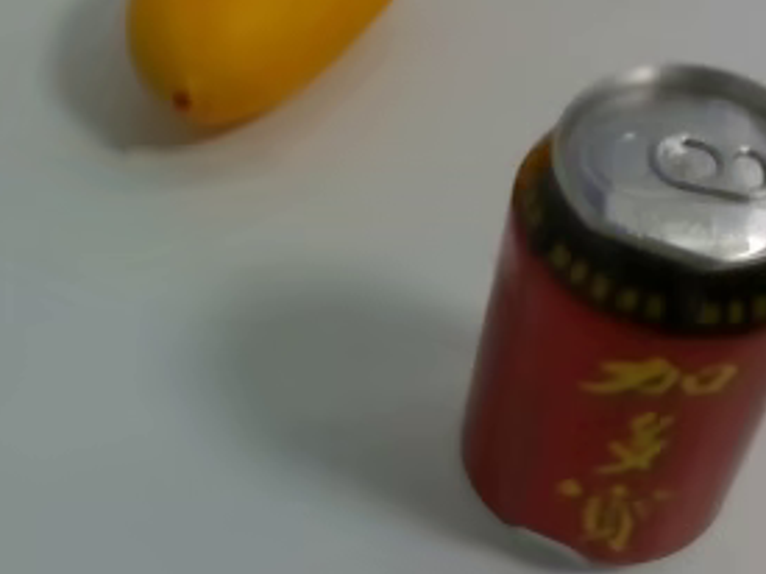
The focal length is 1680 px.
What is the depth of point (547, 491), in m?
0.393
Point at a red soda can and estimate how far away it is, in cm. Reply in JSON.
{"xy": [650, 324], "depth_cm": 33.6}
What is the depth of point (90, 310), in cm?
46.7
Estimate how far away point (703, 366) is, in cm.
34.1
